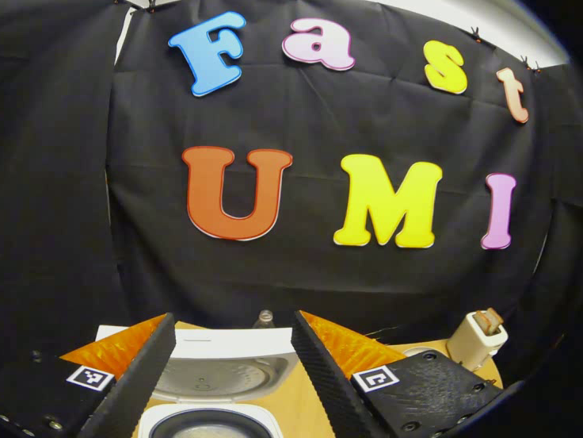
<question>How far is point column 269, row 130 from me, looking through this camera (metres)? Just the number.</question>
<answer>0.723</answer>
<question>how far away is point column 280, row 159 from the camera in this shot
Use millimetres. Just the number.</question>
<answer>738</answer>
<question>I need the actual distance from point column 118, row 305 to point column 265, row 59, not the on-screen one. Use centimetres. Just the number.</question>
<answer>113.4</answer>
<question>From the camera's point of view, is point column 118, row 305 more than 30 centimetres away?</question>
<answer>Yes.</answer>
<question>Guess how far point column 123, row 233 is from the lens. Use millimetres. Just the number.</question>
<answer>737</answer>
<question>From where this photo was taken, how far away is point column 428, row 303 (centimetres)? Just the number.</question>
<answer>80.7</answer>
